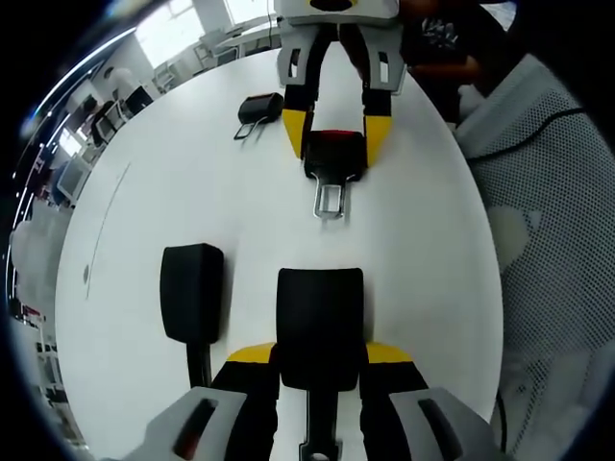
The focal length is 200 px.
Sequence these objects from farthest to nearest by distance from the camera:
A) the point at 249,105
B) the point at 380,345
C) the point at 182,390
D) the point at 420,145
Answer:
the point at 249,105 > the point at 420,145 > the point at 182,390 > the point at 380,345

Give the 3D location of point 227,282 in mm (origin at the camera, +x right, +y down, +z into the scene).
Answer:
(-70, 29, 145)

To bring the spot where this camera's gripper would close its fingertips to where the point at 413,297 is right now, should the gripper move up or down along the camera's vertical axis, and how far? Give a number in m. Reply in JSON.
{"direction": "up", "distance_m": 0.023}

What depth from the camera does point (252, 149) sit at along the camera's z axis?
0.19 meters

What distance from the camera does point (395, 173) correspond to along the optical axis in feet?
0.53

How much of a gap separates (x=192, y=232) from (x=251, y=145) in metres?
0.11

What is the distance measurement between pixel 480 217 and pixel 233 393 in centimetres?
20.8

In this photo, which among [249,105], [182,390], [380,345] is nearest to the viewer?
[380,345]

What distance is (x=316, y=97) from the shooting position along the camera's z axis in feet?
0.45

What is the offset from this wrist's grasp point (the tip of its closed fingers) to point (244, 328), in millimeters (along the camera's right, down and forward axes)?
(-56, 2, 16)

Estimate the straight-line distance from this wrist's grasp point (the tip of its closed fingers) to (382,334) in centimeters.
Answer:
4.0

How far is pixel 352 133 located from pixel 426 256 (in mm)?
116

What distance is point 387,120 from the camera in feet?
0.42

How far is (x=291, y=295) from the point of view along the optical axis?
10.7 cm

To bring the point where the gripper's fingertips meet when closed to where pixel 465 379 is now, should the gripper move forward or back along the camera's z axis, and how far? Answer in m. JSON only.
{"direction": "back", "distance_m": 0.019}

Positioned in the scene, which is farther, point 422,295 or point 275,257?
point 275,257

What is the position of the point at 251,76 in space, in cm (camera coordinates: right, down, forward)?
(-13.1, -33.6, 28.5)

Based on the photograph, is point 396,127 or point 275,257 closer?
point 275,257

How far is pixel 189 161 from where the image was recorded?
205mm

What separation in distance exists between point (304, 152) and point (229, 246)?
105mm

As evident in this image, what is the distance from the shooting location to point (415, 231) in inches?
5.55

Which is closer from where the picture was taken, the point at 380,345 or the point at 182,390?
the point at 380,345

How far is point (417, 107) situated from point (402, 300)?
0.775 feet

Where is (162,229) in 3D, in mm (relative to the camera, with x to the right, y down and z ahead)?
(-167, -18, 174)

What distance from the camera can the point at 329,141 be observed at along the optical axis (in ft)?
0.50

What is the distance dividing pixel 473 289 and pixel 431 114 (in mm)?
211

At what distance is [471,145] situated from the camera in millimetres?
164
